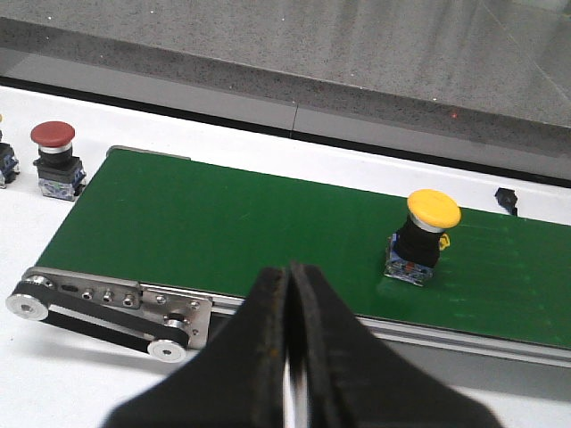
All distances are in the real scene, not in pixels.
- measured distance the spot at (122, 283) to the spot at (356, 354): 27.2 centimetres.
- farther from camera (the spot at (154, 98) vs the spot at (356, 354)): The spot at (154, 98).
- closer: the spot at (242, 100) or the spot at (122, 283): The spot at (122, 283).
